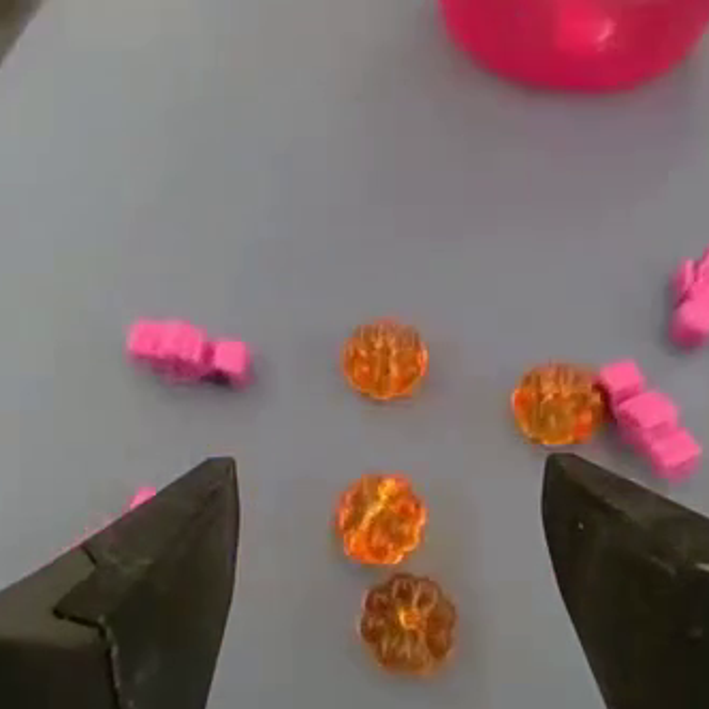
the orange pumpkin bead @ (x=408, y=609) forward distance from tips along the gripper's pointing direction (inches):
1.8
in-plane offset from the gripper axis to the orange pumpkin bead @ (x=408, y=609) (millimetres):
10 to the right, 57 down
